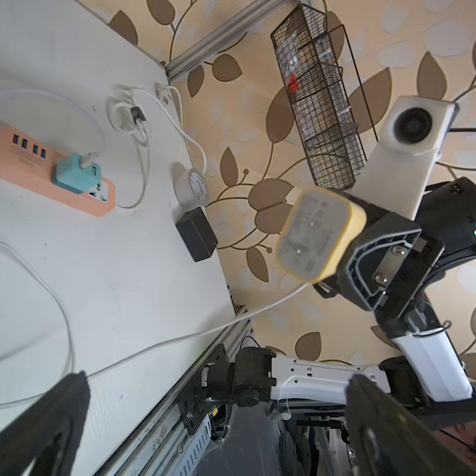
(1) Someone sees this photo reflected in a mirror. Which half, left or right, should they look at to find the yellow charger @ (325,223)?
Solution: left
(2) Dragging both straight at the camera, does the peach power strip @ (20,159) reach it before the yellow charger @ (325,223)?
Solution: no
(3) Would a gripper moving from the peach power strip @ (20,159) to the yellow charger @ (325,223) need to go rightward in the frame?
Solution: yes
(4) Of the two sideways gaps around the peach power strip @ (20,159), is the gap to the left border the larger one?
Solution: no
